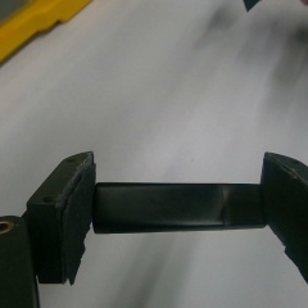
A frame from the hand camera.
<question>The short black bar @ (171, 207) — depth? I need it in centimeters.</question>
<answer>8.4 centimeters</answer>
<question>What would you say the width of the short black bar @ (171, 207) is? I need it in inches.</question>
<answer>0.5 inches</answer>
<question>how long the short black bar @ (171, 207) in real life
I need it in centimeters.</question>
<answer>5.3 centimeters</answer>
